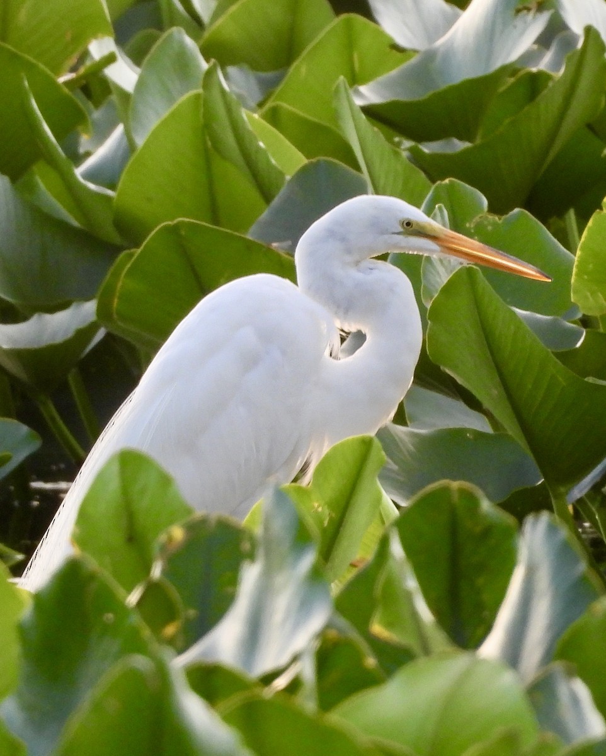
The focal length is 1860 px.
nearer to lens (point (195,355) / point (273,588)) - Point (273,588)
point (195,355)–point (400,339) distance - 0.2 m
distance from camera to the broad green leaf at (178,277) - 1.7 m
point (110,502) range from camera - 1.1 m
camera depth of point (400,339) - 1.7 m
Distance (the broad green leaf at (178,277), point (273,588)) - 0.7 m
